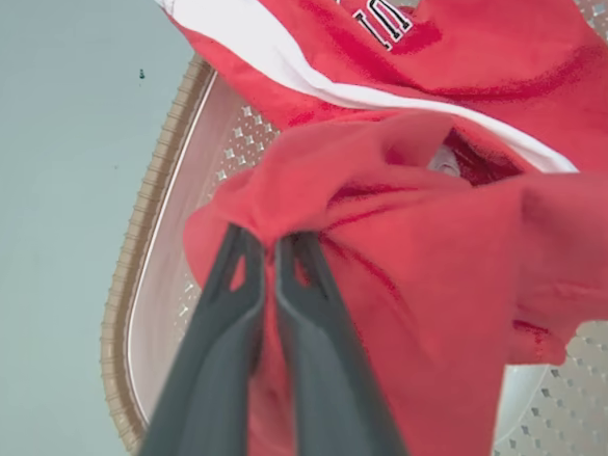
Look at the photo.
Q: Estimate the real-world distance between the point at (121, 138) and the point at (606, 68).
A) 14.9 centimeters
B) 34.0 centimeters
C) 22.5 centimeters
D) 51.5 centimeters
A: B)
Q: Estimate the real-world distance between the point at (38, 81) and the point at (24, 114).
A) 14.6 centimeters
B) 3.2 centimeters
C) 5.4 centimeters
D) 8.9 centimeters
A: B)
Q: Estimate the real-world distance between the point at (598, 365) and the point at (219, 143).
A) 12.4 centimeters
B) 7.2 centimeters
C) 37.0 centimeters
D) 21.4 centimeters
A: D)
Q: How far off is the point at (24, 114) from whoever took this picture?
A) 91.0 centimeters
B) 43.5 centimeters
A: B)
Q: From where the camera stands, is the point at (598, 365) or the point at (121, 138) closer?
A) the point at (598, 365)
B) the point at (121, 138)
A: A)
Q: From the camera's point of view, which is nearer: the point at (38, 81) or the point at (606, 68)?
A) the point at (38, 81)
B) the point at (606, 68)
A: B)
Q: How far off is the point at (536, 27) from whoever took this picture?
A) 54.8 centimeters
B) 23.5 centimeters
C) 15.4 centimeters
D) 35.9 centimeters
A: B)
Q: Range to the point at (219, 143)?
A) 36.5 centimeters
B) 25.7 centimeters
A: B)
